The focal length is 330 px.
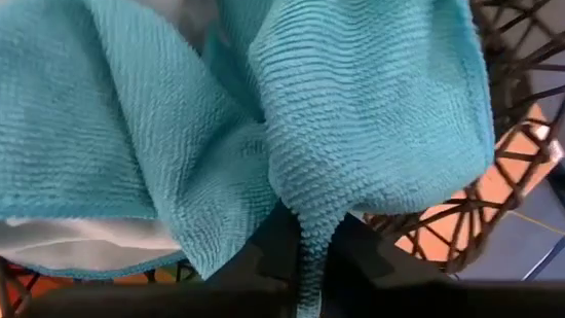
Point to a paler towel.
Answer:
(64, 249)

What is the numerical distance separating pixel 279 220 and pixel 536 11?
0.618 feet

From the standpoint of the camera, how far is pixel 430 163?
9.6 centimetres

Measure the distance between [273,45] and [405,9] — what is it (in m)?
0.039

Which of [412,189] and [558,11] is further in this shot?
[558,11]

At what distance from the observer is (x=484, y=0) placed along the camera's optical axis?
0.631 feet

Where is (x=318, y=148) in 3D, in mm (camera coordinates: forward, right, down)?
(84, 9, -3)

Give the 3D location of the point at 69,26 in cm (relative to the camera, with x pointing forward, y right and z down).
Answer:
(9.4, -6.2, -3.9)

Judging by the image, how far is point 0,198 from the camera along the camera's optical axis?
8.3 centimetres

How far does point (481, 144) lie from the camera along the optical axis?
0.335 feet

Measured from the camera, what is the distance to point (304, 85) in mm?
86

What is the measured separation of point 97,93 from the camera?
0.100 metres

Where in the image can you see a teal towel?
(249, 131)

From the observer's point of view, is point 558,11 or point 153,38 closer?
point 153,38

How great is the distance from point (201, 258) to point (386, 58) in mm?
81

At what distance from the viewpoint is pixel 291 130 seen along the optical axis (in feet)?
0.277

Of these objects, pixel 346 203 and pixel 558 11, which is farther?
pixel 558 11

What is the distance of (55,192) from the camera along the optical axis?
91mm

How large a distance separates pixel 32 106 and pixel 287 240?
0.079 m
